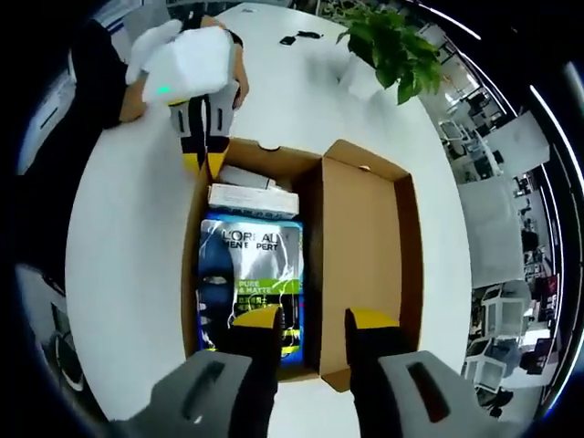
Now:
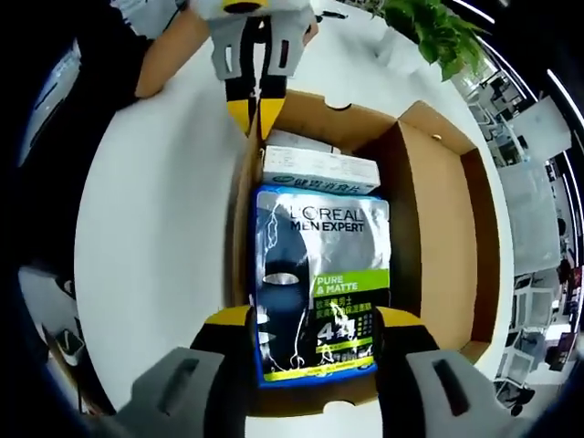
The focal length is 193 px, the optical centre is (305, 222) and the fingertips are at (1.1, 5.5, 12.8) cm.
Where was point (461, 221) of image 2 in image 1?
[385, 239]
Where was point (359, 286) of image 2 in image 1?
[271, 290]
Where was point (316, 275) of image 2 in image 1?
[239, 279]
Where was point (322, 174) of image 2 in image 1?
[251, 206]
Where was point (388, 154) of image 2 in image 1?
[314, 185]
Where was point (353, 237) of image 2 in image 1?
[268, 254]
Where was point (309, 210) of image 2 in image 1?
[236, 233]
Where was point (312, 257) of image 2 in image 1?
[236, 267]
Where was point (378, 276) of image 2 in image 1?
[287, 284]
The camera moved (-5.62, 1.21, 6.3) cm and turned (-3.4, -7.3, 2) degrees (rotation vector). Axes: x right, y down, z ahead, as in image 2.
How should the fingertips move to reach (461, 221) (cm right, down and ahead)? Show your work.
In image 1: (385, 239)
Lens distortion: too large to triangulate
Depth ≈ 19.6 cm
Right of the camera ≈ 20.8 cm
Down from the camera ≈ -0.2 cm
Offset = (right, down, depth) - fingertips = (20.8, -0.2, 19.6) - (1.1, 5.5, 12.8) = (19.7, -5.7, 6.8) cm
Would the fingertips close on that exact spot? no
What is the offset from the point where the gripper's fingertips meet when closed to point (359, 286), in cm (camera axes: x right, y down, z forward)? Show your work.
In image 1: (271, 290)
Lens distortion: too large to triangulate
Depth ≈ 16.5 cm
Right of the camera ≈ 4.9 cm
Down from the camera ≈ 5.9 cm
Offset = (right, down, depth) - fingertips = (4.9, 5.9, 16.5) - (1.1, 5.5, 12.8) = (3.8, 0.4, 3.7) cm
Would the fingertips close on that exact spot? no
